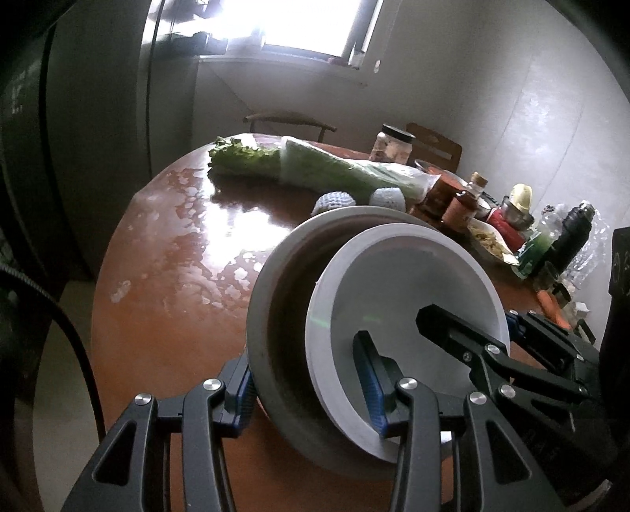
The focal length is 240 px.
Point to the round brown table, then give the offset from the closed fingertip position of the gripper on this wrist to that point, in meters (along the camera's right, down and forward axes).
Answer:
[177, 256], offset (-0.158, -0.056, 0.122)

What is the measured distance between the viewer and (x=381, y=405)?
0.07 metres

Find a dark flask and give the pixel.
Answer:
(571, 232)

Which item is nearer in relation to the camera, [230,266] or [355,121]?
[230,266]

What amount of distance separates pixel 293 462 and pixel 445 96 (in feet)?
5.80

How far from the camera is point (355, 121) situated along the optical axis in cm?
117.2

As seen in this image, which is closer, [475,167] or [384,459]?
[384,459]

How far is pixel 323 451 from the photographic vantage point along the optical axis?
74mm

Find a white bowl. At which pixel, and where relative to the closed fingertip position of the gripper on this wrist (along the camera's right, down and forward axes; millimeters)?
(410,292), offset (57, -25, 3)

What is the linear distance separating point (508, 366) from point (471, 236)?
484mm

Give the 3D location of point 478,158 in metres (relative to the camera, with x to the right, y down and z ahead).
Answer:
(0.946, -0.661, 1.019)

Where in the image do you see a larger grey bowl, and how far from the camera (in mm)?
(276, 276), 107 mm

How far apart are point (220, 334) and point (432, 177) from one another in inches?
18.46

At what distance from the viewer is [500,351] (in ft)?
0.26

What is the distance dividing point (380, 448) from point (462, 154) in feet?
5.25

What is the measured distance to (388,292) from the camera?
5.19 inches

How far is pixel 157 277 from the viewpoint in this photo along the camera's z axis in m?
0.23

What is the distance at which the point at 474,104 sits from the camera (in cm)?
93.4

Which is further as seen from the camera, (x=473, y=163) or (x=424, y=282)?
(x=473, y=163)

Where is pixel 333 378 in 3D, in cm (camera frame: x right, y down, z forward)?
(0.7, 3.5, 7.6)

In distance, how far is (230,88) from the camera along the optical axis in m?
0.92
